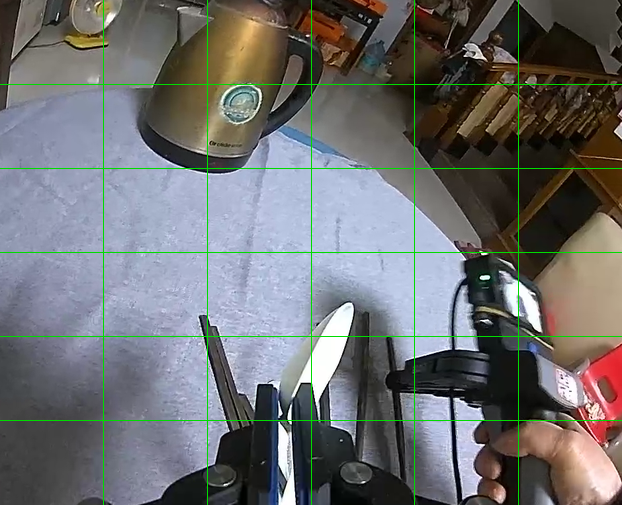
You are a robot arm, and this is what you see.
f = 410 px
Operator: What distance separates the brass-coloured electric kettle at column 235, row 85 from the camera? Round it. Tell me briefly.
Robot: 43 centimeters or so.
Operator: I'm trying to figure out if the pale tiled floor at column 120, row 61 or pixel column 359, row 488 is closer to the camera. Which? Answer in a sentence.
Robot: Pixel column 359, row 488 is in front.
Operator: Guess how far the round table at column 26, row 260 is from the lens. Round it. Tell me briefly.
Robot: Estimated at 28 centimeters.
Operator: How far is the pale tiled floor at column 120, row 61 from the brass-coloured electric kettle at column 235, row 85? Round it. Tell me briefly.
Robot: approx 205 centimeters
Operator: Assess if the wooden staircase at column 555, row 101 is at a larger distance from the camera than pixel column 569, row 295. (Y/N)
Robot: Y
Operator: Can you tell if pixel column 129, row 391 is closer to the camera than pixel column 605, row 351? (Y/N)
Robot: Y
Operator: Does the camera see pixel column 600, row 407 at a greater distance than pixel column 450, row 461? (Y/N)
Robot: Y
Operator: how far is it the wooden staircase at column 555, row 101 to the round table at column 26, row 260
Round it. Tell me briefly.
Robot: About 394 centimeters apart.
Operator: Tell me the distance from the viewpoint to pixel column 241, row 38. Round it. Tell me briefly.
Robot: About 40 centimeters from the camera.
